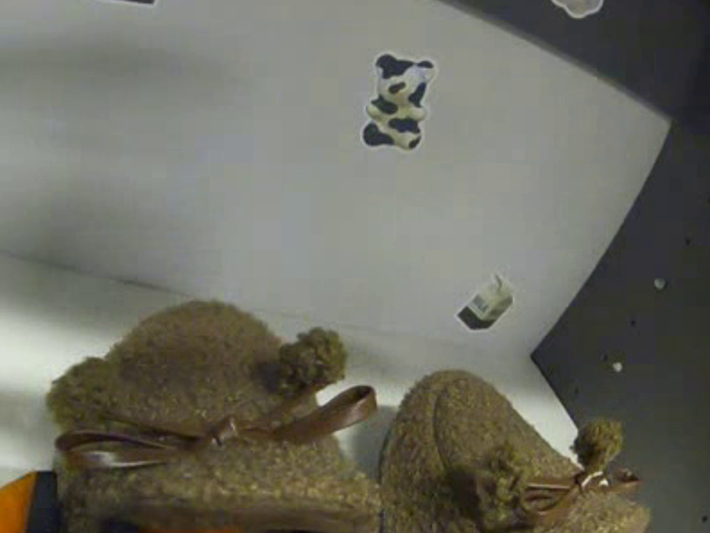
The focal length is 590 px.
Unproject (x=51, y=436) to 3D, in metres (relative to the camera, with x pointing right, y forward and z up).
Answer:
(-0.111, 0.191, -0.079)

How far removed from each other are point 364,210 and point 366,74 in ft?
0.29

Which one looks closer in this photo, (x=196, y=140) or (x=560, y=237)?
(x=196, y=140)

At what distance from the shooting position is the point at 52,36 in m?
0.21

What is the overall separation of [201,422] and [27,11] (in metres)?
0.21

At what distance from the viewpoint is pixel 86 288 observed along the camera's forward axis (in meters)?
0.29

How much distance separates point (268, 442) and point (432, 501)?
3.58 inches

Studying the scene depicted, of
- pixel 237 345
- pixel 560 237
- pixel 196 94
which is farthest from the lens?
pixel 560 237

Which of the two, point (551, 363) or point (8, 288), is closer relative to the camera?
point (8, 288)

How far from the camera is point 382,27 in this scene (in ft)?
0.83

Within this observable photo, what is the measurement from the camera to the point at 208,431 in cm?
12.9

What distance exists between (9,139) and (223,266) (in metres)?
0.14

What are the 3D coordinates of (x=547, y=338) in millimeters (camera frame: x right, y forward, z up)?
(155, 427, -62)

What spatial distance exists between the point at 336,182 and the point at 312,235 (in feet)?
0.13

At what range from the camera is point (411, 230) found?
1.122ft

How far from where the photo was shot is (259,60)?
0.810 ft

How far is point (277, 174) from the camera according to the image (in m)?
0.29

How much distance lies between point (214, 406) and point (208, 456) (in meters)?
0.02

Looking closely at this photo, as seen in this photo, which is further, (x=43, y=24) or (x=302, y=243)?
(x=302, y=243)

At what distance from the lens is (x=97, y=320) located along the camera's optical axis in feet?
0.89

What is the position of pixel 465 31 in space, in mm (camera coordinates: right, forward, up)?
(67, 268, 126)

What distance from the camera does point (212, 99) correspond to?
0.830 feet

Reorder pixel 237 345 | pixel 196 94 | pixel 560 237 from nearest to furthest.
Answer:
1. pixel 237 345
2. pixel 196 94
3. pixel 560 237
